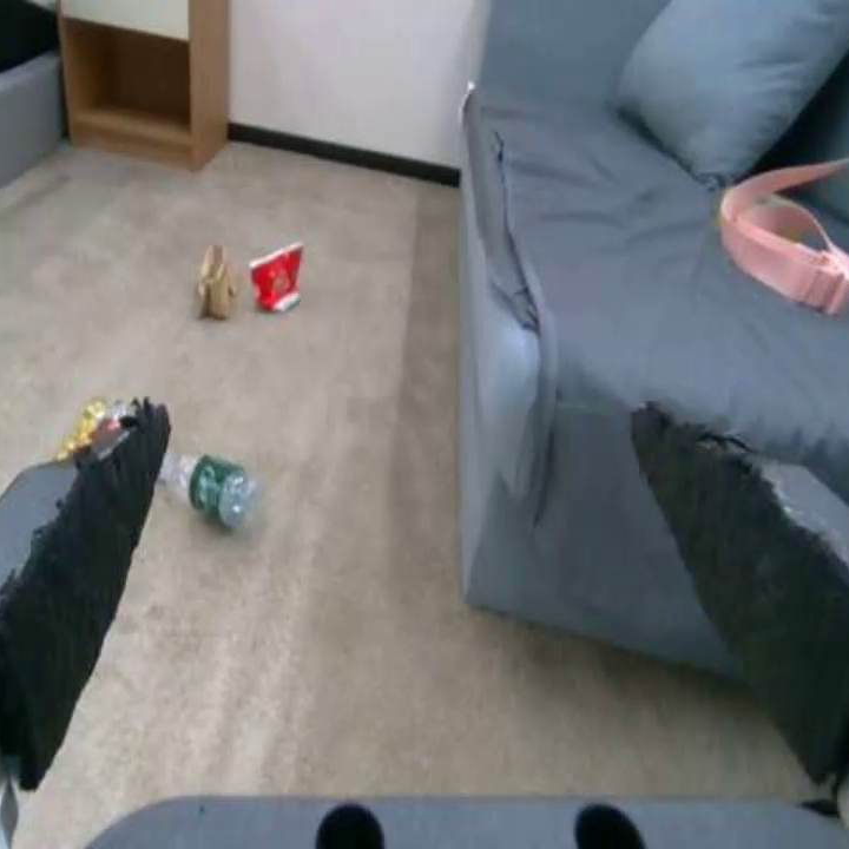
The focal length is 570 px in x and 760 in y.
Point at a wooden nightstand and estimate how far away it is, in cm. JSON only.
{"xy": [145, 60], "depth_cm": 189.9}
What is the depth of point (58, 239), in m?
1.313
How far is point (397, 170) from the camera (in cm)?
202.6
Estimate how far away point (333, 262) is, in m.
1.459
